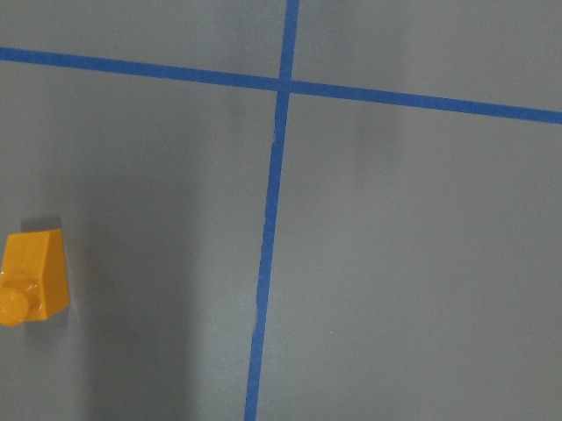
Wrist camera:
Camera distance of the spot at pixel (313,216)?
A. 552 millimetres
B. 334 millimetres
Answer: B
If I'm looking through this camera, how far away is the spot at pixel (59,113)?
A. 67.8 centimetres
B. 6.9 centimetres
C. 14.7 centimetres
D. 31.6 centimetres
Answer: D
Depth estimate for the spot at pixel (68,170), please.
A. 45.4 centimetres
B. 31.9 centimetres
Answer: B
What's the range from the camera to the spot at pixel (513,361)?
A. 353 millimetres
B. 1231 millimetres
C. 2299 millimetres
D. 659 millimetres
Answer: A
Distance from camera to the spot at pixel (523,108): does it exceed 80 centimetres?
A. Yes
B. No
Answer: B
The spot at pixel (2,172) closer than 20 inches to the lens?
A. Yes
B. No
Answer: A
